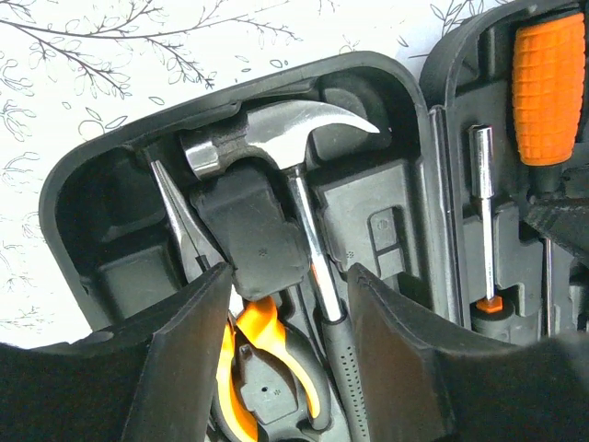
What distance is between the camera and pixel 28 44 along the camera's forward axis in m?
0.12

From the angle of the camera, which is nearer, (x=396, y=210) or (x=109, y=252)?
(x=109, y=252)

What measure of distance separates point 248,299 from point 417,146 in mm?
96

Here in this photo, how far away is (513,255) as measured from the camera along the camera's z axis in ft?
0.61

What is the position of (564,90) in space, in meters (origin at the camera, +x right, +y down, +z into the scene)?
(0.116, -0.059, 0.153)

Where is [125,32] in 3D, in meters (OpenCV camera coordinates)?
(-0.062, -0.070, 0.128)

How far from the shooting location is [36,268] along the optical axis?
150 mm

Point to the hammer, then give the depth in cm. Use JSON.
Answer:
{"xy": [267, 138], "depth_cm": 13.1}

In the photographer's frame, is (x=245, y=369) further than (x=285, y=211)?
Yes

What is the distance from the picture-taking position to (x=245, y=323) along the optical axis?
0.519 feet

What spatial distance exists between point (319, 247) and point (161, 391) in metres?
0.09

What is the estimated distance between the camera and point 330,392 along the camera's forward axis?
7.62 inches

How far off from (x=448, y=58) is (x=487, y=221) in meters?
0.08

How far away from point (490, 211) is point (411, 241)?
0.04m

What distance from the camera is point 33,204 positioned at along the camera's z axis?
141 mm

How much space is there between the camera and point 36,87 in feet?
0.42

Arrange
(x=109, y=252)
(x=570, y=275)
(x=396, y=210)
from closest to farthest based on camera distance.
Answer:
(x=109, y=252) < (x=396, y=210) < (x=570, y=275)

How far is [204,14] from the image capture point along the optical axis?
13.3 centimetres

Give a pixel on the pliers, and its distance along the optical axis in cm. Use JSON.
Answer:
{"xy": [267, 340], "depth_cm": 16.2}
